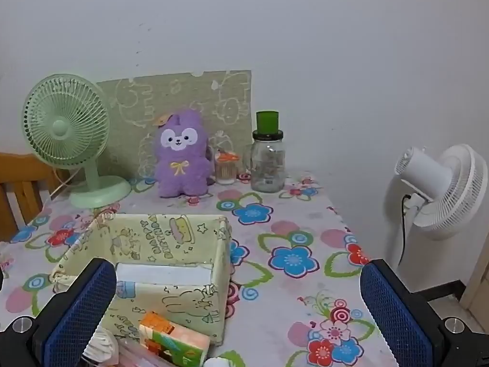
Grasp planning: width of the purple plush toy near (182, 170)? No need to be exact.
5 inches.
Is the purple plush toy near (182, 170) nearer the camera than the yellow cartoon-print box near (156, 252), or is it the reverse?
The yellow cartoon-print box.
